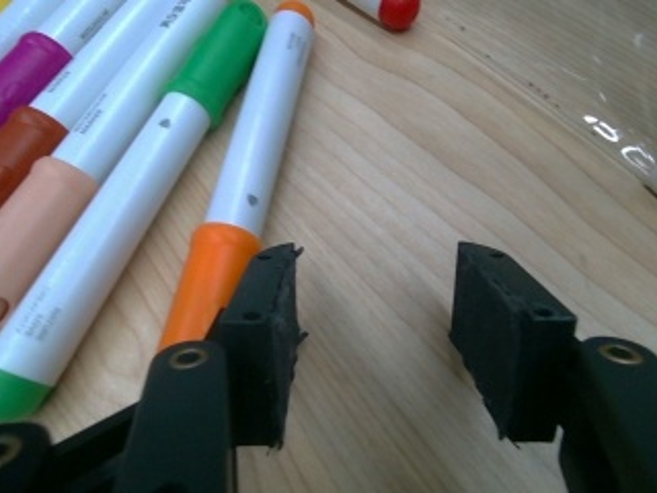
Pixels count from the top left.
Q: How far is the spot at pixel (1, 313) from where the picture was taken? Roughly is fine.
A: 11 cm.
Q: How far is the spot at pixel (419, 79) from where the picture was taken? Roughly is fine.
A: 15 cm.
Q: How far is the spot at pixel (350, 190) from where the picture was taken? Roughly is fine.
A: 13 cm.
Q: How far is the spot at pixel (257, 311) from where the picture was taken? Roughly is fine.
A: 7 cm.
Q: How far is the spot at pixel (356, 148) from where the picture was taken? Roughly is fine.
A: 14 cm.
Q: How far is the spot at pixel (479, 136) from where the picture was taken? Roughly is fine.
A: 14 cm.
